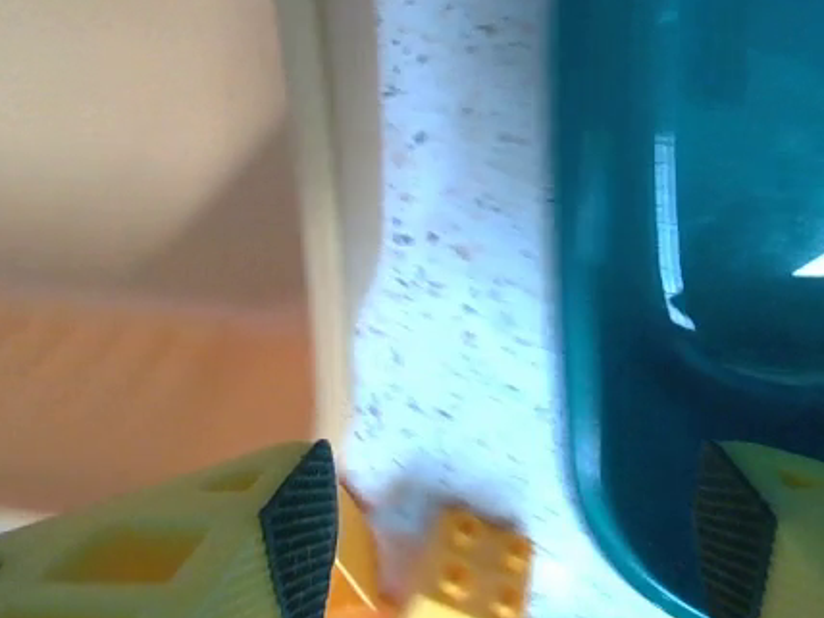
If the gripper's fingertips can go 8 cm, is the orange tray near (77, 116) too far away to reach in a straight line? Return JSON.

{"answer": true}

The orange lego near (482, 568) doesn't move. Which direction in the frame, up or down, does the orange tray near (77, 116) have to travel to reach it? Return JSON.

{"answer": "down"}

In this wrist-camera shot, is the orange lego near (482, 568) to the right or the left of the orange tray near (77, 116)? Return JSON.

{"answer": "right"}

